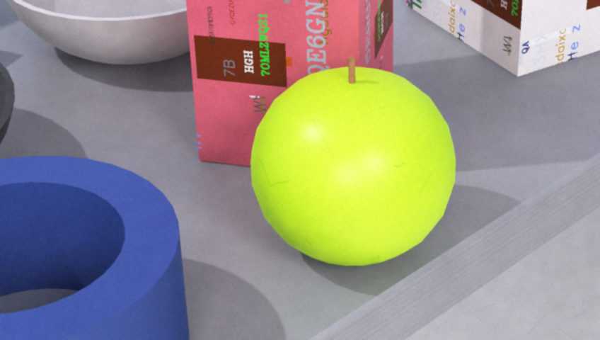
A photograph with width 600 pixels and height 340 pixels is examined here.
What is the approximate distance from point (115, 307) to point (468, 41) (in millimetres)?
304

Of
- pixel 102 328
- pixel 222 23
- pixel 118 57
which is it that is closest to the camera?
pixel 102 328

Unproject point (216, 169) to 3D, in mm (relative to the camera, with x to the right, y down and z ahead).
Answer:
(-36, 0, 564)

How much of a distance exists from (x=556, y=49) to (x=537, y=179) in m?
0.10

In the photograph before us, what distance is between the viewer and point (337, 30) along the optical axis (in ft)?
1.70

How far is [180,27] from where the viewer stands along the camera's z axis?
0.61 m

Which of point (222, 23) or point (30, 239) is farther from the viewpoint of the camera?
point (222, 23)

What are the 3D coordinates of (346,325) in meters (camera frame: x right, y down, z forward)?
(0.017, 0.057, 0.475)

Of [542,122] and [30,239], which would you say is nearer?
[30,239]

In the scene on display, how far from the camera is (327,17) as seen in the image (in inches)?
20.31

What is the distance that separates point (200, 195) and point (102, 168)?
78mm

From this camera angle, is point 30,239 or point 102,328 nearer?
point 102,328

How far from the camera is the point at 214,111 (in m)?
0.55

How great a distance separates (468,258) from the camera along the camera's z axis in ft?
1.70

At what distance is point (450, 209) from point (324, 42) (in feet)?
0.28

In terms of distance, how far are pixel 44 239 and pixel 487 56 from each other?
0.26 meters

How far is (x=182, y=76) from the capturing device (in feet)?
2.09

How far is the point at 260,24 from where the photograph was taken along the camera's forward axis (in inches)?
20.68

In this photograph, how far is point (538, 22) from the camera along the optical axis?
0.61m

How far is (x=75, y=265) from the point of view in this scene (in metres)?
0.49

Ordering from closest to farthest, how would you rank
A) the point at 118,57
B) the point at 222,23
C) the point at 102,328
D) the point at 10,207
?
the point at 102,328, the point at 10,207, the point at 222,23, the point at 118,57

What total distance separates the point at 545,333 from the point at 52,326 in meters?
1.13

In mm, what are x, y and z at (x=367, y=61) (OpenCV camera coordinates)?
(28, -45, 540)
